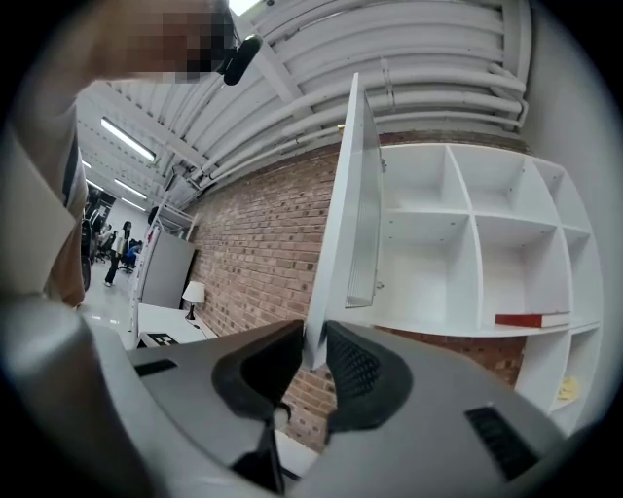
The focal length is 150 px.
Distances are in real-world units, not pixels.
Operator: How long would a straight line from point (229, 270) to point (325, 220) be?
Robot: 94.6 cm
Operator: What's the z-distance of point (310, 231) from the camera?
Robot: 90.7 cm
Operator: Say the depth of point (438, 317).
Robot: 41.9 cm
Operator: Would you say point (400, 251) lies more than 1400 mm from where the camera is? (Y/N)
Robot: N
